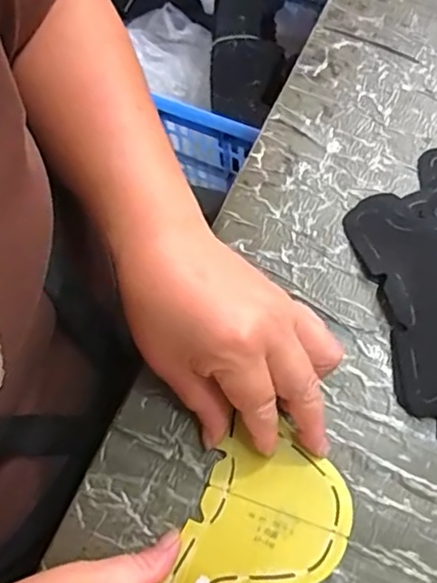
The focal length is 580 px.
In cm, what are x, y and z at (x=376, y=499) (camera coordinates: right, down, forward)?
(9.0, 11.6, 32.5)

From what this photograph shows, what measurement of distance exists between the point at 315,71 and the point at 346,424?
0.804 feet

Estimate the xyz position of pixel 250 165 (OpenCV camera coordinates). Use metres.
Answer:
(0.022, -0.085, 0.388)

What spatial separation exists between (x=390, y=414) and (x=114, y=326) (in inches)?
7.32

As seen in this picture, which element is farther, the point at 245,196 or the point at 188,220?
the point at 245,196

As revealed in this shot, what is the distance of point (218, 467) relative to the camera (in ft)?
1.084

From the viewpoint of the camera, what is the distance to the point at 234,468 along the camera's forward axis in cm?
33.0

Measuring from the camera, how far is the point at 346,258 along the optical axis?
36.8 centimetres

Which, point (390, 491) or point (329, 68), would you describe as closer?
point (390, 491)

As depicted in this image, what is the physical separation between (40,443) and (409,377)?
0.222 metres

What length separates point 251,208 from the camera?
378 mm

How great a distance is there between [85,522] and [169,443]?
0.060 m

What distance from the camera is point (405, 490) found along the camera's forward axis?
12.85 inches

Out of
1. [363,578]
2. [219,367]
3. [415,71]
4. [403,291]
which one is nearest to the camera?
[219,367]

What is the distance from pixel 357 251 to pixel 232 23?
0.590 metres

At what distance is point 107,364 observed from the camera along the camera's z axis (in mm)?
392

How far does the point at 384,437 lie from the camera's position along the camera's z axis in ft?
1.099

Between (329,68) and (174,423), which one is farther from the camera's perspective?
(329,68)

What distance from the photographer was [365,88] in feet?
1.333

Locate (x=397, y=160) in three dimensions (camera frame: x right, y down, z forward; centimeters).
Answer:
(12.4, -9.0, 39.0)

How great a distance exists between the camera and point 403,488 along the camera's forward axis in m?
0.327

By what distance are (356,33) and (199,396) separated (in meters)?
0.289

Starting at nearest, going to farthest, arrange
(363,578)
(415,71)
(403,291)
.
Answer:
1. (363,578)
2. (403,291)
3. (415,71)
